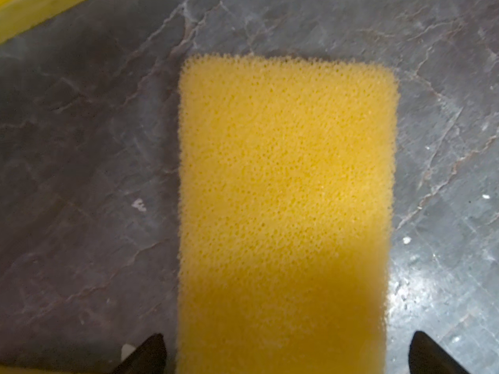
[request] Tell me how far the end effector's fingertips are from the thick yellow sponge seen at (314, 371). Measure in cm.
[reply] approx 1.2 centimeters
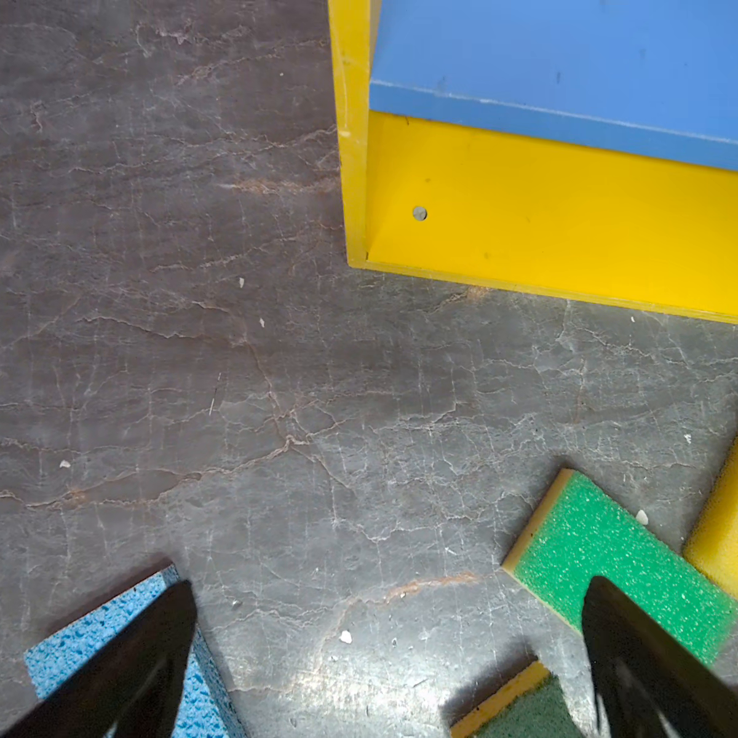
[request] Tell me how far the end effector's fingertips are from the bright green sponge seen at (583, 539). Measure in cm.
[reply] approx 18.1 centimeters
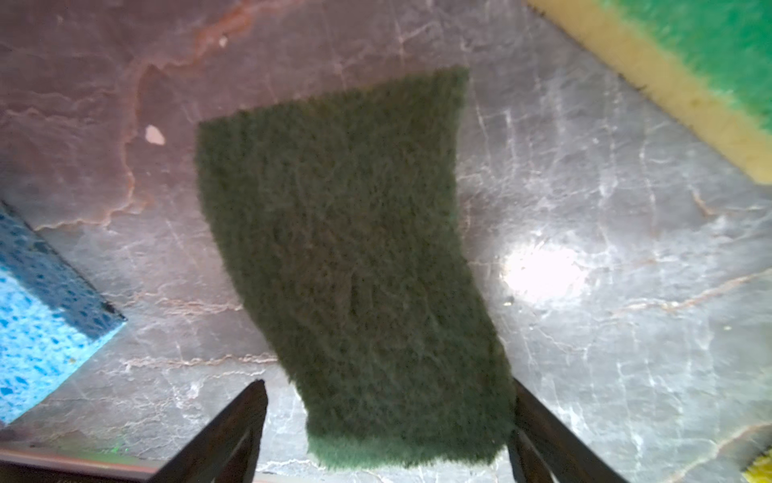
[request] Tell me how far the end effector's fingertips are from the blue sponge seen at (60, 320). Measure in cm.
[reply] approx 12.1 centimeters
